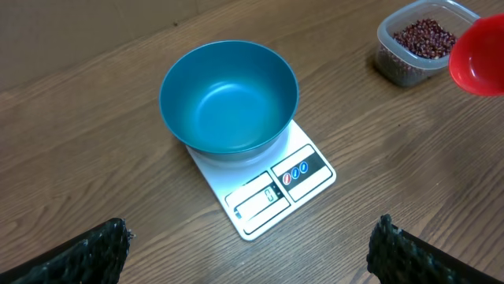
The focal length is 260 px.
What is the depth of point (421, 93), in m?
0.429
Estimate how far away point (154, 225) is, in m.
0.336
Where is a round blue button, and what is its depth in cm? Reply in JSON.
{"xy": [303, 166], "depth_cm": 35.0}
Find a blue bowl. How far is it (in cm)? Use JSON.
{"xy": [230, 91], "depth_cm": 37.9}
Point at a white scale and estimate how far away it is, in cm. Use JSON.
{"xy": [263, 185], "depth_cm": 33.7}
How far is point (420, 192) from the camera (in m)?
0.349
